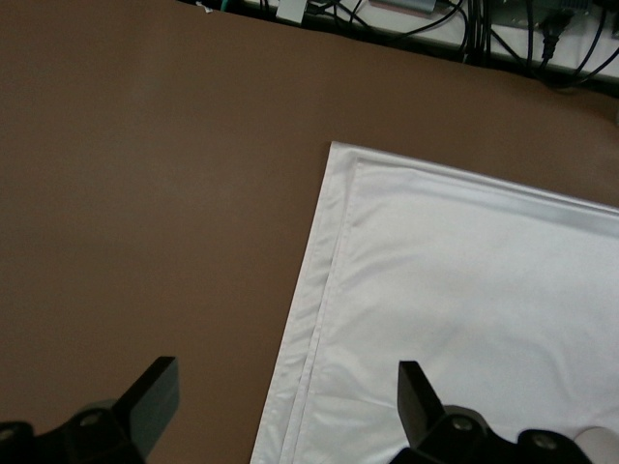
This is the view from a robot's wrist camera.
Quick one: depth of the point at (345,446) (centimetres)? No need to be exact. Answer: 56
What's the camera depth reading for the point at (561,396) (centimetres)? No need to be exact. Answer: 55
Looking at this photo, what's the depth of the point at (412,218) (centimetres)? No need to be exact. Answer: 55
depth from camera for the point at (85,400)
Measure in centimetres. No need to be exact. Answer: 56
